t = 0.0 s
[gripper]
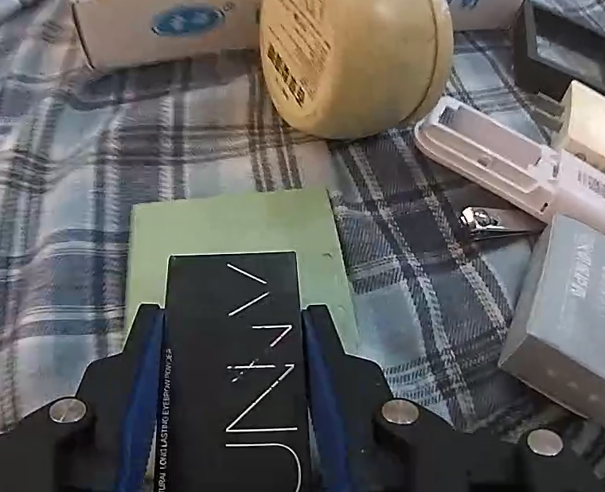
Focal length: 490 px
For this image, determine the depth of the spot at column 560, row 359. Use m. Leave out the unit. 0.124
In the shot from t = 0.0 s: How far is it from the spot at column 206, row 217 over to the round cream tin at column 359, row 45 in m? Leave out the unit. 0.077
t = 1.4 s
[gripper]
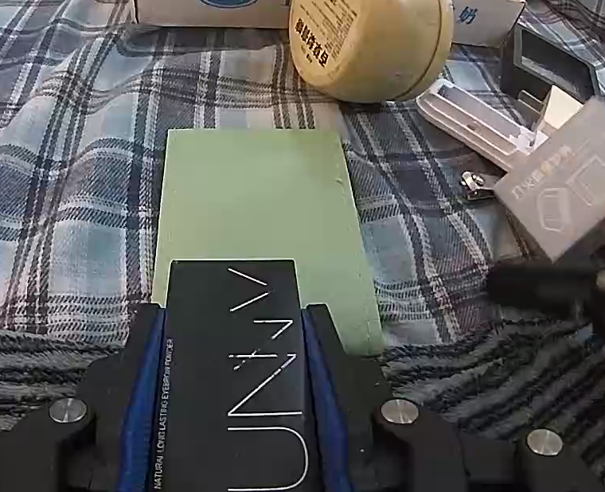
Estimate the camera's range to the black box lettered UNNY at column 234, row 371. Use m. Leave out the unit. 0.106
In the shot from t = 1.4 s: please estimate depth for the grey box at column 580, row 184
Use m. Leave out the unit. 0.161
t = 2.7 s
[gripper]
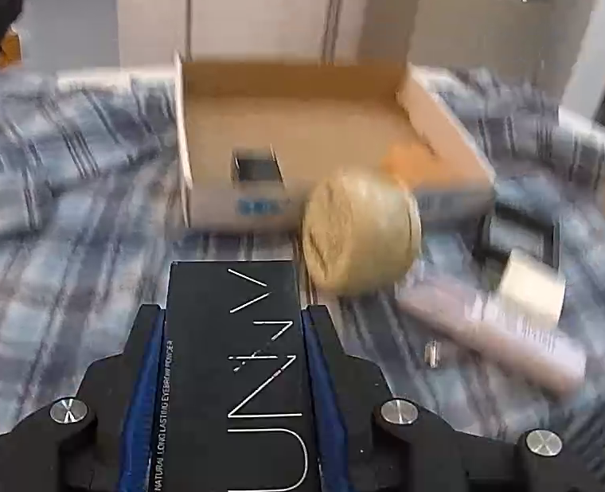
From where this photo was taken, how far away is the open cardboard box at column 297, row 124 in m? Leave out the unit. 0.438
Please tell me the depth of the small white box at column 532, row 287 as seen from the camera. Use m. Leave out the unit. 0.314
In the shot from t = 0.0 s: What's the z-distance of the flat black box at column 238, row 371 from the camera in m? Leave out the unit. 0.109
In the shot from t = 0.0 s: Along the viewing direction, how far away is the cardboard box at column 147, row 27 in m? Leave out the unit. 0.183
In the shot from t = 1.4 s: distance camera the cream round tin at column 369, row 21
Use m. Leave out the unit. 0.169
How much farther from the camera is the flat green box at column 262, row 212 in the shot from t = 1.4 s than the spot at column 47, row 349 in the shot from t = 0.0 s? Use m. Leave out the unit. 0.036
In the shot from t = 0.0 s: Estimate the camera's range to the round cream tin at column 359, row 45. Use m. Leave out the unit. 0.138
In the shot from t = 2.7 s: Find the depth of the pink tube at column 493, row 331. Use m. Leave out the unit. 0.282
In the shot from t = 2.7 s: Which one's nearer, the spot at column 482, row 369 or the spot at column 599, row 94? spot at column 482, row 369
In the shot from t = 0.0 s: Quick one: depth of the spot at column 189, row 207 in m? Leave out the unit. 0.168
